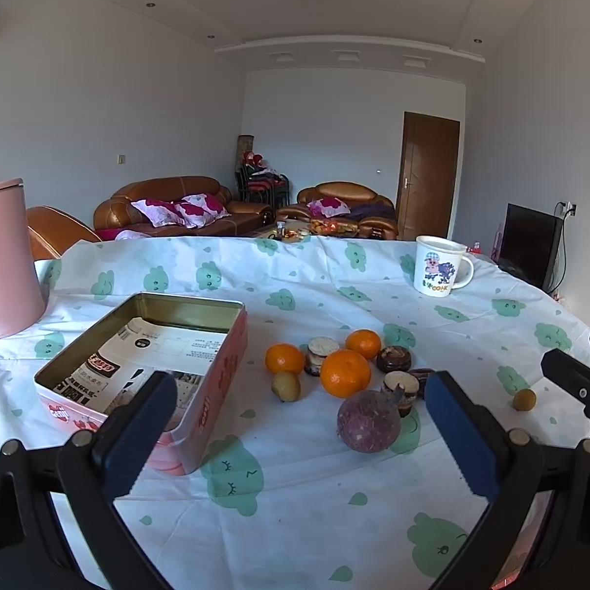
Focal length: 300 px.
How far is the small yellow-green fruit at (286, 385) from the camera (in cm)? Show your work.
Physical size ≈ 2.7 cm
Edge pixels: (286, 371), (286, 402)
Size in the image = 402 - 371 = 31 px
Depth = focal length · physical size / size in the image = 300 · 2.7 / 31 = 26.1 cm
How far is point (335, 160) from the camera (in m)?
4.234
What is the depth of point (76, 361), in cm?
22.7
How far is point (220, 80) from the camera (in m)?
3.503
